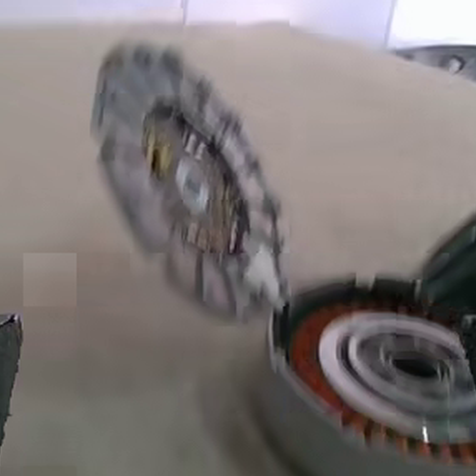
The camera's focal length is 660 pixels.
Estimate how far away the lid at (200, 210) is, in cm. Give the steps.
True size: about 7.8 cm
Edge pixels: (125, 46), (249, 317)
Apparent size = sqrt((249 - 125)^2 + (317 - 46)^2) = 298 px
Depth = focal length * true size / apparent size = 660 * 7.8 / 298 = 17.3 cm
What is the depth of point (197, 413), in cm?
19.1
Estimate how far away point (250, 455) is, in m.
0.179
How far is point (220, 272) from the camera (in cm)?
17.5
